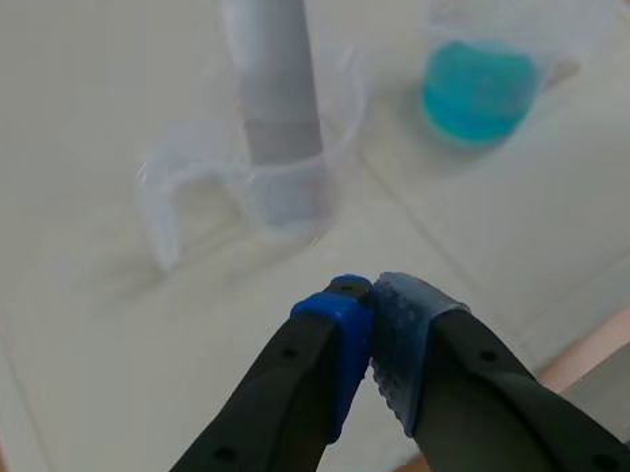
| distance from camera to point (54, 125) | 39.1 cm |
| which farther point (371, 204) vs point (274, 423) | point (371, 204) |
| range point (525, 410) to point (371, 204) | 27.4 cm |
| camera distance difference point (500, 256) vs point (286, 371) | 23.5 cm |
| true distance point (451, 200) to point (500, 256) | 4.8 cm |
